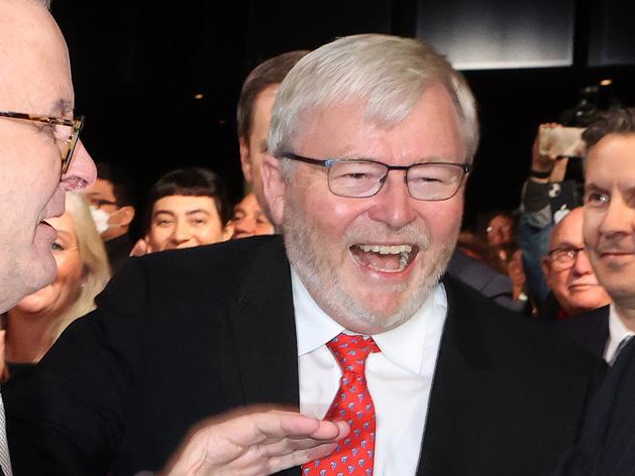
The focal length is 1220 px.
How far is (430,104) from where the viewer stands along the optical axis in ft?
7.86

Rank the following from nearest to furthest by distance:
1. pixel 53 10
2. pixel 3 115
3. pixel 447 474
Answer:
pixel 3 115, pixel 447 474, pixel 53 10

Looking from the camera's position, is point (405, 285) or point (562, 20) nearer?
point (405, 285)

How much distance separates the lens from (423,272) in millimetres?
2399

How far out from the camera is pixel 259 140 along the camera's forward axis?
352 centimetres

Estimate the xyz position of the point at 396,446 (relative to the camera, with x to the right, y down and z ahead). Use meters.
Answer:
(0.15, 0.39, 2.26)

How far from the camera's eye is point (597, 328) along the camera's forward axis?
11.2 feet

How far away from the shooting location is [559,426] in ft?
7.52

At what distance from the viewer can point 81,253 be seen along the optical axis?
3.96 meters

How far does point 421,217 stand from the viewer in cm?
241

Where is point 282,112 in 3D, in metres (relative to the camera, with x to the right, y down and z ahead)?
(-0.07, -0.26, 2.52)

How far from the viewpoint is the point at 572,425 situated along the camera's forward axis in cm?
230

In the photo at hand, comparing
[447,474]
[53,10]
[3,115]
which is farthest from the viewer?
[53,10]

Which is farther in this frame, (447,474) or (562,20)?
(562,20)

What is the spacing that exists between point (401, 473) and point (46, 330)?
6.38 feet

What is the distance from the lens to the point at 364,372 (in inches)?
92.0

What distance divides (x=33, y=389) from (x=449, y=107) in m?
0.98

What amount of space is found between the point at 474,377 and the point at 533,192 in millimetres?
3321

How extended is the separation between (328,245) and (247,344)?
0.86 feet

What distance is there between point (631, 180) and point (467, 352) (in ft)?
4.01

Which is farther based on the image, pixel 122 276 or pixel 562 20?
pixel 562 20

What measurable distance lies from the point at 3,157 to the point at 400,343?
1.02 metres

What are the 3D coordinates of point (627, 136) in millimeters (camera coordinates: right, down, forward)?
(869, -285, 3396)
